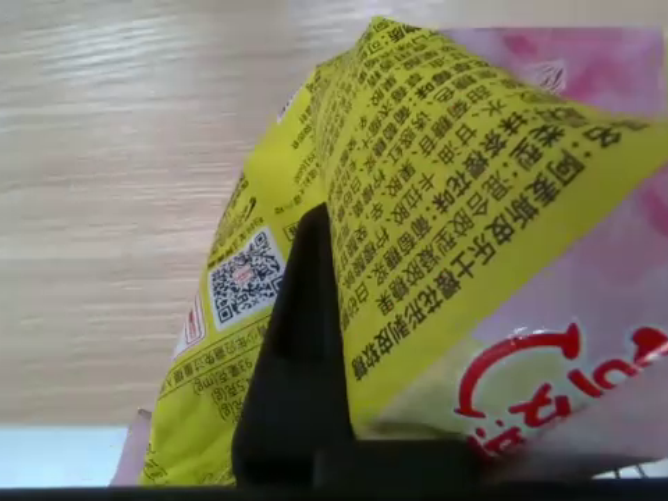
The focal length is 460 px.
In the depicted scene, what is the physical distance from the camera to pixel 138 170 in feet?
0.833

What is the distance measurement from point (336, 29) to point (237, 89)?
0.059 meters

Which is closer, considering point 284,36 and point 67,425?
point 284,36

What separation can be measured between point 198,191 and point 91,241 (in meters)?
0.077

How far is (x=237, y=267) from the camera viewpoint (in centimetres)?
12.5

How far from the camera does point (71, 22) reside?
237mm

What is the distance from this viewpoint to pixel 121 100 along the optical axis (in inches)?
9.65

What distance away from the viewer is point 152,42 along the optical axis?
23.6 cm

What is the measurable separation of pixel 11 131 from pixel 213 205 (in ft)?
0.425

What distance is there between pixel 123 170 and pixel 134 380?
136 millimetres

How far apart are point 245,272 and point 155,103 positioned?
168 mm

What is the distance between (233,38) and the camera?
9.14 inches

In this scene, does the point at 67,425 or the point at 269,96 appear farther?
the point at 67,425

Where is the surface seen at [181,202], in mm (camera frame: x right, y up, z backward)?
(-87, 28, -256)

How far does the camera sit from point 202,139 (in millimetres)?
247

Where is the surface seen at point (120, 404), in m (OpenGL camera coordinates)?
(-0.142, -0.103, -0.294)

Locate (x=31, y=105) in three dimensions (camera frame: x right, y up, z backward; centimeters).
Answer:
(-17.5, 8.4, -25.0)

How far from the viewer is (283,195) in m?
0.126

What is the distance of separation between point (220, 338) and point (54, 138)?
21.1 centimetres

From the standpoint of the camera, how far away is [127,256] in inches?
10.53

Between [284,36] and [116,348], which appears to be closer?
[284,36]
